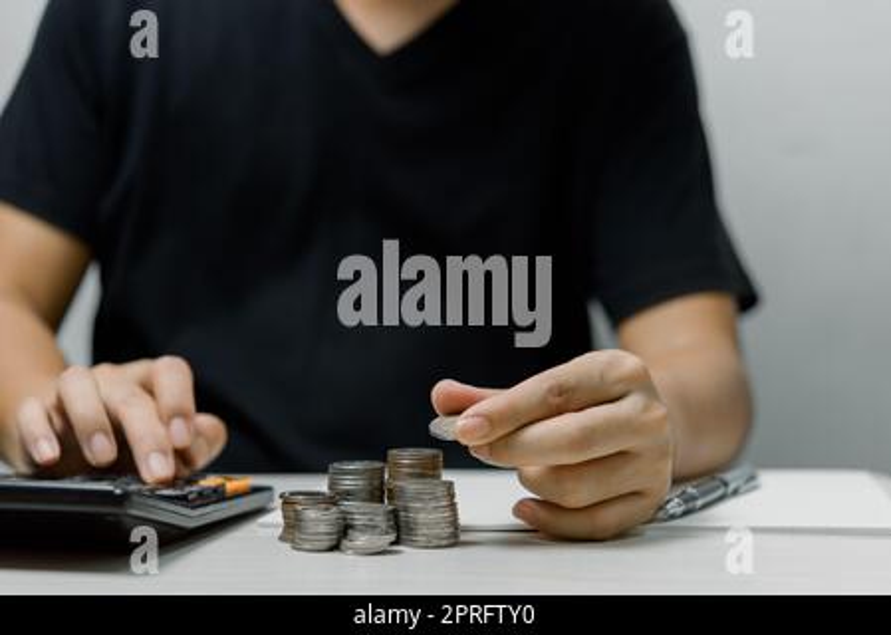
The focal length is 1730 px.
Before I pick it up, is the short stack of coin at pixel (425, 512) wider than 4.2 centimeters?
No

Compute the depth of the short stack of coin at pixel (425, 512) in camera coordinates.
It's 0.695 meters away.

